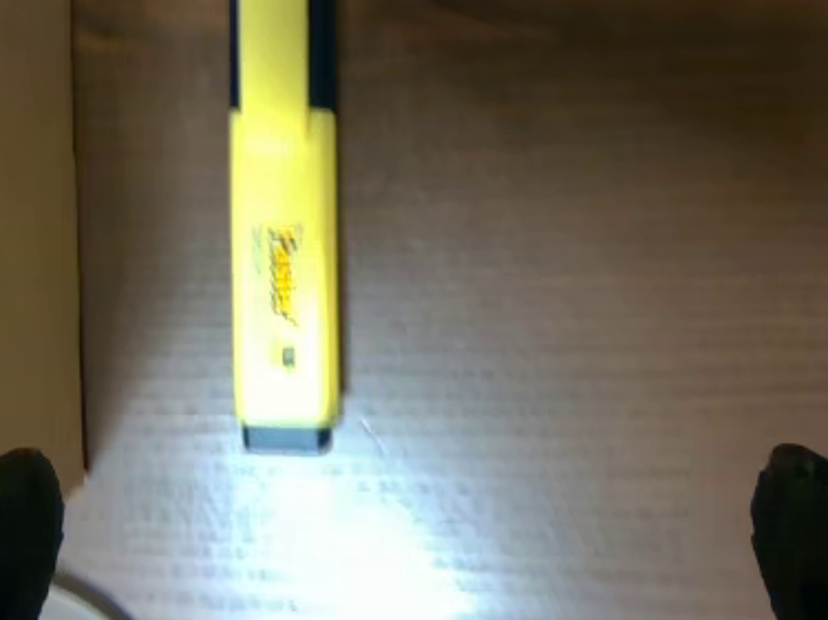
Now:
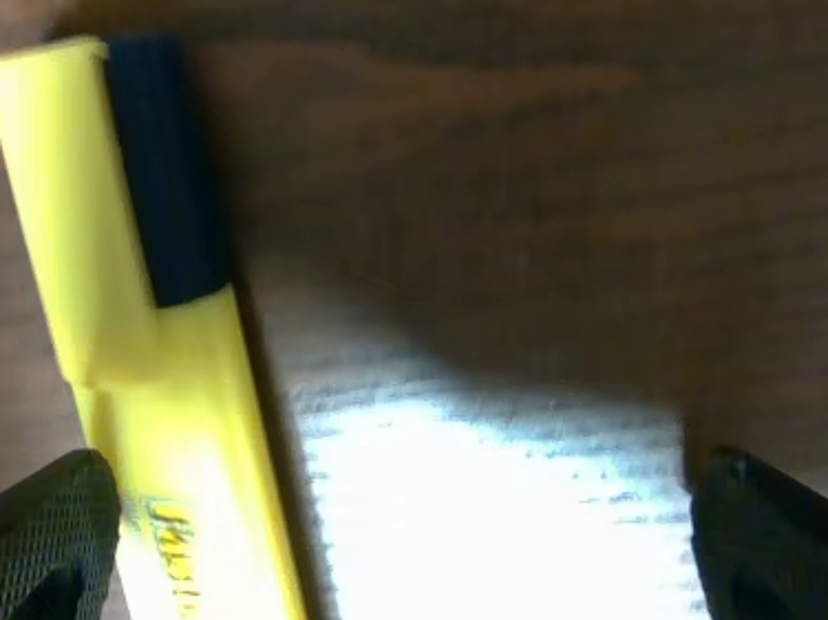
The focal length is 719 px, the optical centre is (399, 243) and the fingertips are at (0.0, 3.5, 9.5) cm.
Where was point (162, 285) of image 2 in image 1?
[313, 95]
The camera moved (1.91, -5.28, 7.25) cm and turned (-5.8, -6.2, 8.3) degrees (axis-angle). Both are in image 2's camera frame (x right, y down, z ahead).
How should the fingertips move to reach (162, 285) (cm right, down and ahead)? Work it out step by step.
Match in image 1: (313, 95)
Lens distortion: small
Without the rotation = (313, 95) rotated by (5.8, 6.2, -8.3) degrees = (364, 28)
Parallax in y = 28 - 285 = -257 px
Pixels from centre = 28 - 243 = -215 px
Depth = (focal length × move down - pixels from centre × move ahead) / parallax = (719 × (-5.28) - (-215) × 7.25) / (-257) = (-3796.32 - (-1558.75)) / (-257) = -2237.57 / (-257) = 8.7 cm
Right of the camera = (x - centre x) × depth / focal length = (162 - 399) × 8.7 / 719 = -2.9 cm
Down from the camera = (y - centre y) × depth / focal length = (285 - 243) × 8.7 / 719 = 0.5 cm
From the fingertips = (right, down, depth) - fingertips = (-2.9, 0.5, 8.7) - (0.0, 3.5, 9.5) = (-2.9, -3.0, -0.8) cm
Between the fingers? no
